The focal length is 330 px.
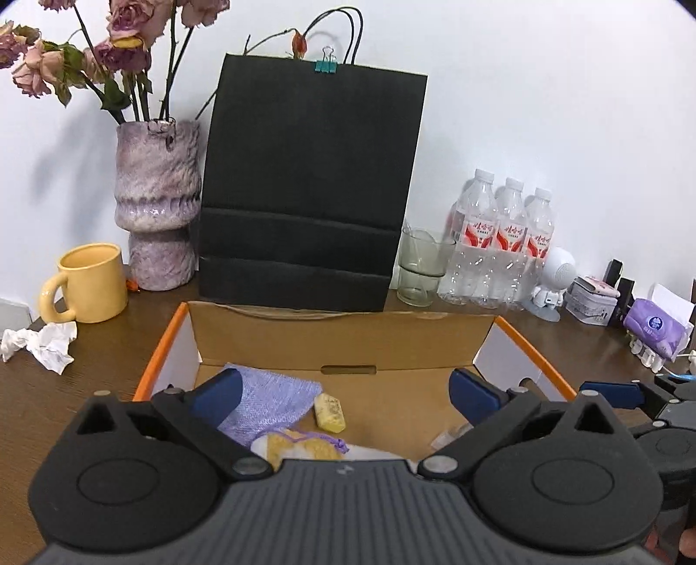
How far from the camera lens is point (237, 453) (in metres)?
0.06

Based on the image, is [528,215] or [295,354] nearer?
[295,354]

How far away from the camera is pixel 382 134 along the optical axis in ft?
1.15

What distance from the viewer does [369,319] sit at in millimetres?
311

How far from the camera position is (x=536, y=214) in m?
0.48

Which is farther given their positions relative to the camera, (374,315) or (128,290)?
(128,290)

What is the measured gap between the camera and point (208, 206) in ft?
1.21

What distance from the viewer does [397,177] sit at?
0.37m

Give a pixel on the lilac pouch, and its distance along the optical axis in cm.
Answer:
(270, 402), 25.9 cm

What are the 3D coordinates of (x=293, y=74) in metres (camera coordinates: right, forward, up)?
(-0.063, 0.323, 0.259)

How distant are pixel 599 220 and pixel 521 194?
25.7 cm

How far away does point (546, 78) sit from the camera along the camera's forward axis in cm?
40.6

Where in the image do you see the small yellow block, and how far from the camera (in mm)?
[329, 407], 261 mm

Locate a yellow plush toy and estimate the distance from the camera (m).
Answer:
(300, 448), 0.169 m

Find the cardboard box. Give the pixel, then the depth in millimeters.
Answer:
[339,343], 318 millimeters

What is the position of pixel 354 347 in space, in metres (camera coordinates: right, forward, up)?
(0.008, 0.323, -0.057)

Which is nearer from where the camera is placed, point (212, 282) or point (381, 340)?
point (381, 340)

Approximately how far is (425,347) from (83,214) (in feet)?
2.07

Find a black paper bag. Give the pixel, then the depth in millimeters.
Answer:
[305, 191], 376 millimeters

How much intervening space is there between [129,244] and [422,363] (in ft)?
1.41

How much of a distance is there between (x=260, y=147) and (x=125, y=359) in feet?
0.94

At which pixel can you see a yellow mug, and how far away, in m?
[89,283], 0.298 m

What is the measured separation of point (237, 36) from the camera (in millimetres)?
363
